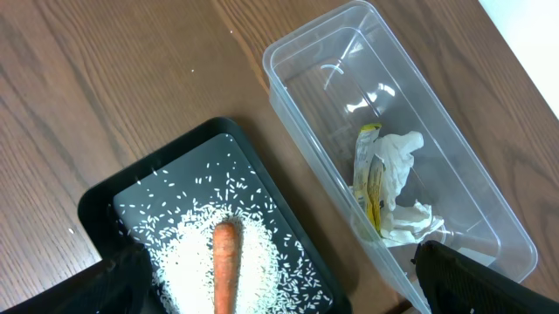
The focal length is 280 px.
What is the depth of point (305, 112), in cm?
36.6
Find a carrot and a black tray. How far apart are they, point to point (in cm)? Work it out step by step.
Carrot: at (225, 236), depth ≈ 31.1 cm
Black tray: at (103, 219), depth ≈ 31.6 cm
Offset across the image ≈ 14.0 cm
Depth offset = 31.6 - 31.1 = 0.5 cm
Distance = √(offset across the image² + depth offset²) = √(14.0² + 0.5²) = 14.0 cm
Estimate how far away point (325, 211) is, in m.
0.355
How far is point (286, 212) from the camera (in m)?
0.339
